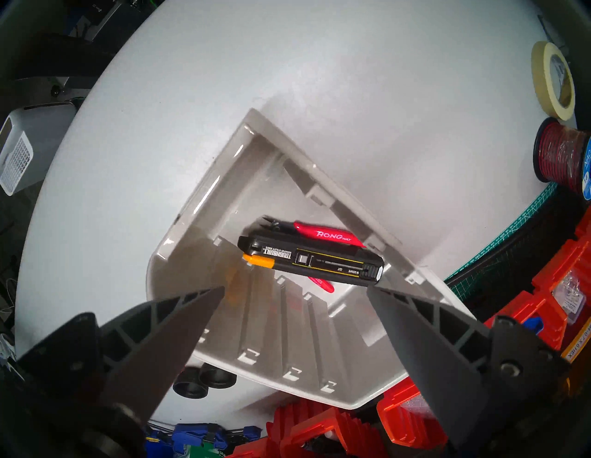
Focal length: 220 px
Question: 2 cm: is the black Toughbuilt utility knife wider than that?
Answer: Yes.

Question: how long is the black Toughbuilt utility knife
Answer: About 16.2 cm.

